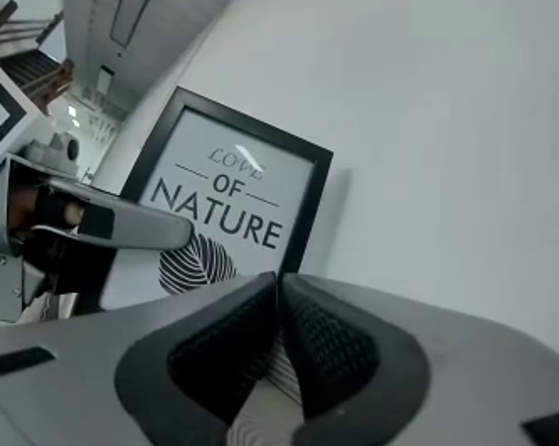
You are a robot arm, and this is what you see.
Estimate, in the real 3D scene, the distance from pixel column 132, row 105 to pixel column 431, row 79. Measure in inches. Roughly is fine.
Looks like 154 inches.

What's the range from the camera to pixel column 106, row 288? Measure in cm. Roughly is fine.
About 17 centimetres from the camera.

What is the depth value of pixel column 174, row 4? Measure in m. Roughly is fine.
That's 1.24 metres.

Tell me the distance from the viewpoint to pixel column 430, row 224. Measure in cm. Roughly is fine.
About 15 centimetres.

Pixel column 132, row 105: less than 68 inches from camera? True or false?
False

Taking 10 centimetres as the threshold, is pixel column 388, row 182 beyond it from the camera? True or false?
True

